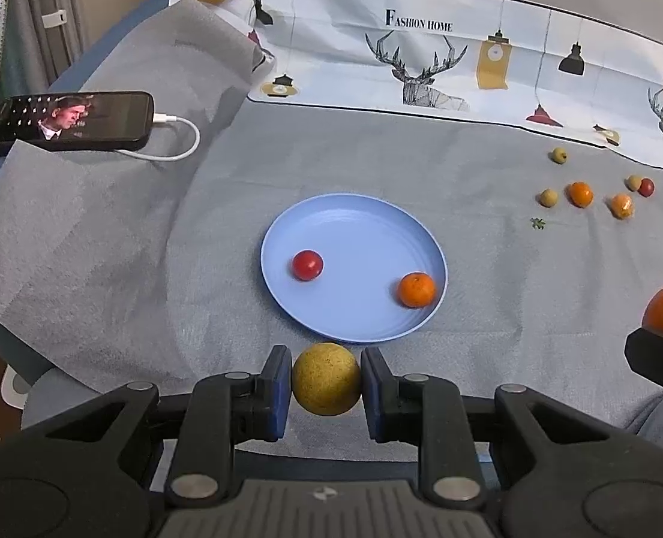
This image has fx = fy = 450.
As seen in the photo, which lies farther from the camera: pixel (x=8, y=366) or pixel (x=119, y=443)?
Pixel (x=8, y=366)

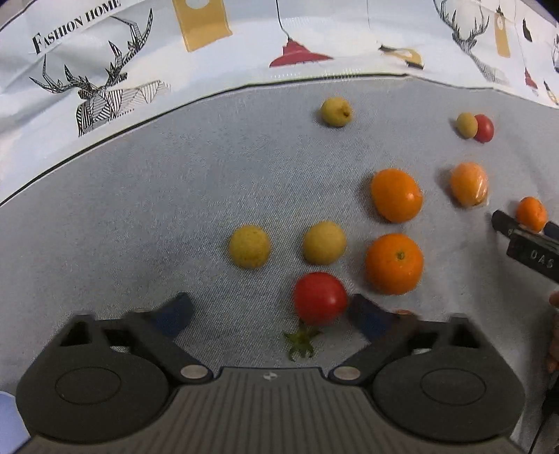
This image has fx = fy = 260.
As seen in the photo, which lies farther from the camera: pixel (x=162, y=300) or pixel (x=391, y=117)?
Pixel (x=391, y=117)

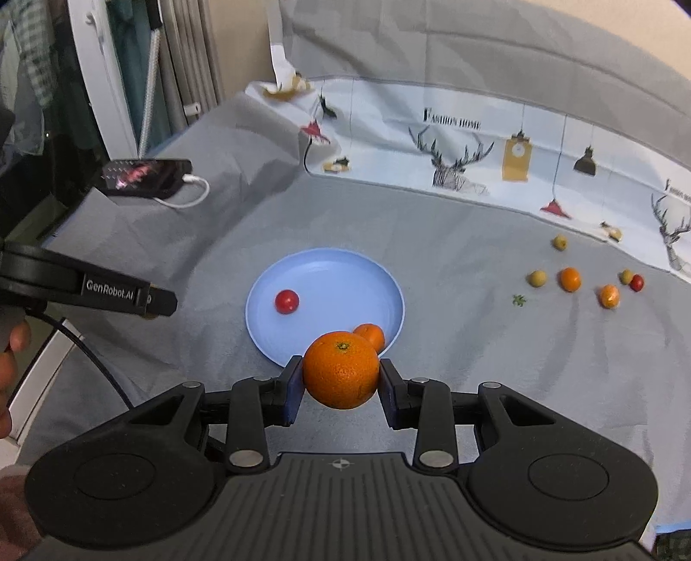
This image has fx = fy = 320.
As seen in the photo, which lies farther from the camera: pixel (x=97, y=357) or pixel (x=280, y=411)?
Pixel (x=97, y=357)

